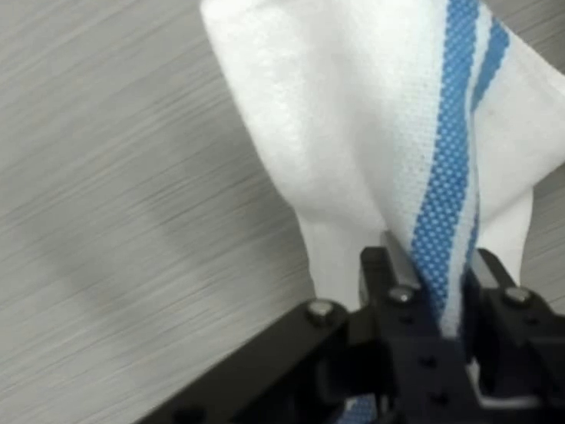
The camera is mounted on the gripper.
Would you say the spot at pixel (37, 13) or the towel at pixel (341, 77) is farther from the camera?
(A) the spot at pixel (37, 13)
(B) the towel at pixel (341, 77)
(A)
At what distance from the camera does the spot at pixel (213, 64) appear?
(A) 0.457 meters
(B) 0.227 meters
(B)
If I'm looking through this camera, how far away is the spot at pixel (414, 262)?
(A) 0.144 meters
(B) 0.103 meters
(A)
